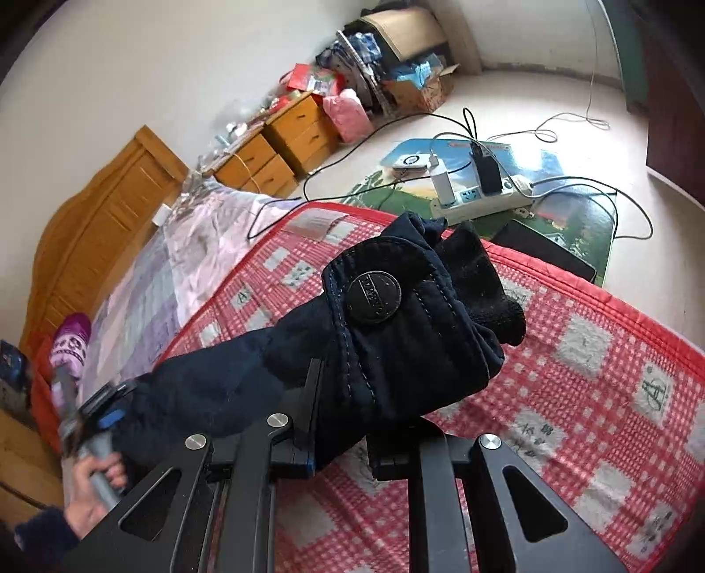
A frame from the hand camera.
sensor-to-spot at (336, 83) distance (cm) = 159.2
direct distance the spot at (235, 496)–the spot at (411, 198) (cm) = 56.3
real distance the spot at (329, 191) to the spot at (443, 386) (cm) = 157.5
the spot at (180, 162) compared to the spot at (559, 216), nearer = spot at (559, 216)
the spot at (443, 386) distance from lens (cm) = 7.3
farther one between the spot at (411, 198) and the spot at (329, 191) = spot at (329, 191)
